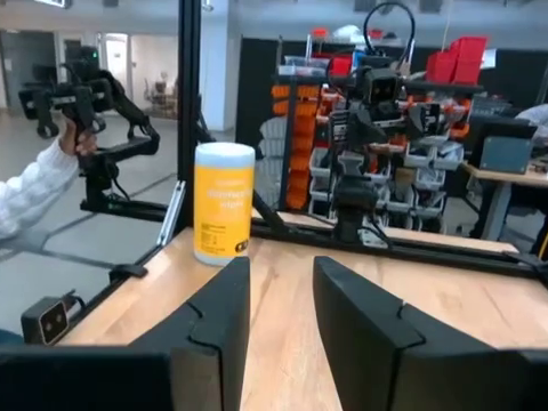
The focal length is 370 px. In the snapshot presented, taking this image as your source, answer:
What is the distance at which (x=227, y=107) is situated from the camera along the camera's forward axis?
16.511 ft

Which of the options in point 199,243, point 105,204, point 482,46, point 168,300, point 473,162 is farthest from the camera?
point 473,162

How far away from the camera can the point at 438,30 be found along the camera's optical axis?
14.985ft

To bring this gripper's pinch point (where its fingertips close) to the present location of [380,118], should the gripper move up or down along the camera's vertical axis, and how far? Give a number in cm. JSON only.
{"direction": "up", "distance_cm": 16.6}

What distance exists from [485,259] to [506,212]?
203.7 cm

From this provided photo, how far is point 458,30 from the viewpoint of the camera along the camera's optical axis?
452.2cm

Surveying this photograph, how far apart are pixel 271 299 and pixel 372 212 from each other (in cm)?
31.1

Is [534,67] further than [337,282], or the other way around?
[534,67]

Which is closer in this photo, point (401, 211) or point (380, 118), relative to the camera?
point (380, 118)

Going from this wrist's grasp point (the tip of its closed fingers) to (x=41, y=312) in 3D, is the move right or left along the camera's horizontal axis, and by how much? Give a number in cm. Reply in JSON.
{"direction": "left", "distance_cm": 28.1}

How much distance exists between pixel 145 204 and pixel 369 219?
1.726 ft

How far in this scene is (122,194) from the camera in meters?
0.914

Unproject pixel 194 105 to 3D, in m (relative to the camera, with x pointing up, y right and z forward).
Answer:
(0.207, -0.166, 0.754)

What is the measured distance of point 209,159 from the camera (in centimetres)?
62.2

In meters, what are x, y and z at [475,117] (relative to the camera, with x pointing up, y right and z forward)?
(0.509, 1.152, 2.210)

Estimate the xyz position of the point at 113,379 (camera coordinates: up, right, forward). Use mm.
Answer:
(-17, -15, 34)

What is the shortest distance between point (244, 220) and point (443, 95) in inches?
75.07

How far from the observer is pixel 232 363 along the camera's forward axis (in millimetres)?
68

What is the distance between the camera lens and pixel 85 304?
520mm

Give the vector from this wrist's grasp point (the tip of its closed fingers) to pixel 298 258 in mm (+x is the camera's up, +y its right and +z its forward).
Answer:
(-87, 45, 632)

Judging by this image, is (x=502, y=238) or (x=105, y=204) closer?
(x=105, y=204)

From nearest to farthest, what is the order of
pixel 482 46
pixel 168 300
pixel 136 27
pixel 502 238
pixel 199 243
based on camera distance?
pixel 168 300 < pixel 199 243 < pixel 482 46 < pixel 502 238 < pixel 136 27

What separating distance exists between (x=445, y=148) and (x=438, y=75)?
423 mm

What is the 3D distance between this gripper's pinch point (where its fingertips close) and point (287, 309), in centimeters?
48.3

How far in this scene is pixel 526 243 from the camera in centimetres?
276.1

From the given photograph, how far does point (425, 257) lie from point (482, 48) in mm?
1786

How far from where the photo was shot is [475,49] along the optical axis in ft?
6.765
